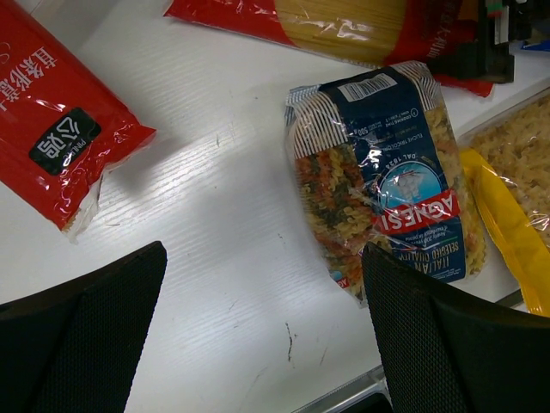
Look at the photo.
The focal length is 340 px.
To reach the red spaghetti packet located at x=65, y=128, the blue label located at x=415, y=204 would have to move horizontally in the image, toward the left.
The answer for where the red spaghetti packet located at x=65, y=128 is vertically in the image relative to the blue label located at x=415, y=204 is up.
